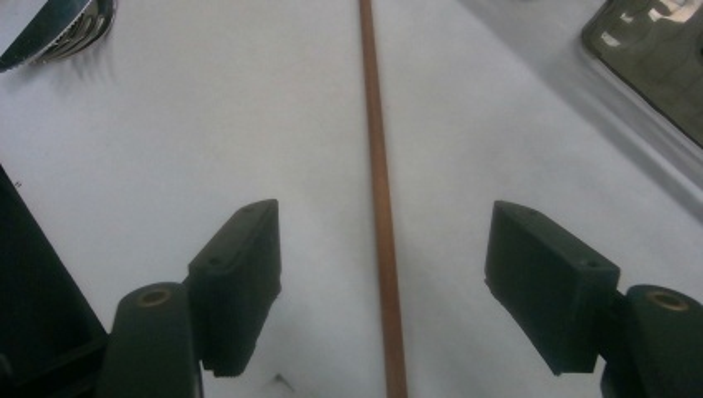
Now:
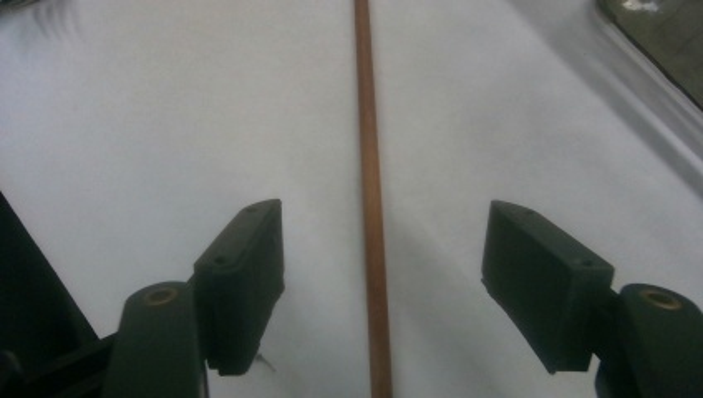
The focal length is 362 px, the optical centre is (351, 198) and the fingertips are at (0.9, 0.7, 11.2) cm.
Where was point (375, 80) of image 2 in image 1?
[383, 113]
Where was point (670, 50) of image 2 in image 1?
[652, 81]
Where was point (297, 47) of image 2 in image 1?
[311, 85]
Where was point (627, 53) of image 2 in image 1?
[613, 85]
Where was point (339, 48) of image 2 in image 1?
[349, 86]
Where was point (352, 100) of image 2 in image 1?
[362, 131]
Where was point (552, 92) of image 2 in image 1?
[547, 121]
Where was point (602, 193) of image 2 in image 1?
[600, 213]
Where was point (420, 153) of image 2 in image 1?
[426, 179]
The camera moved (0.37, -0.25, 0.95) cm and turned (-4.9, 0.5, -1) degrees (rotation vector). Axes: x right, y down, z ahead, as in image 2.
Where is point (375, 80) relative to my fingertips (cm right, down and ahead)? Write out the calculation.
Match in image 1: (383, 113)
Lens distortion: small
Without the rotation = (383, 113) rotated by (4.9, -0.5, 1) degrees = (382, 80)
Shift in x = 382 - 375 = 7 px, too small to triangulate
Depth by eye: about 15.2 cm
Right of the camera = (x - centre x) * depth / focal length = (375 - 351) * 15.2 / 362 = 1.0 cm
Down from the camera = (y - centre y) * depth / focal length = (80 - 198) * 15.2 / 362 = -5.0 cm
From the fingertips = (right, down, depth) - fingertips = (1.0, -5.0, 15.2) - (0.9, 0.7, 11.2) = (0.1, -5.7, 4.0) cm
Between the fingers? no
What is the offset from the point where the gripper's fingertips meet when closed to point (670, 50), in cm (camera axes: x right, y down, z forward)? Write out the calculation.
Match in image 1: (652, 81)
Lens distortion: small
Without the rotation = (652, 81) rotated by (4.9, -0.5, 1) degrees = (658, 52)
Shift in x = 658 - 670 = -12 px
Pixels from centre = 658 - 351 = 307 px
Depth = (focal length * move right - pixels from centre * move ahead) / shift = (362 * 0.37 - 307 * 0.95) / (-12) = (133.94 - 291.65) / (-12) = -157.71 / (-12) = 13.1 cm
Right of the camera: about 11.7 cm
Down from the camera: about -5.5 cm
From the fingertips = (right, down, depth) - fingertips = (11.7, -5.5, 13.1) - (0.9, 0.7, 11.2) = (10.8, -6.2, 1.9) cm
Between the fingers? no
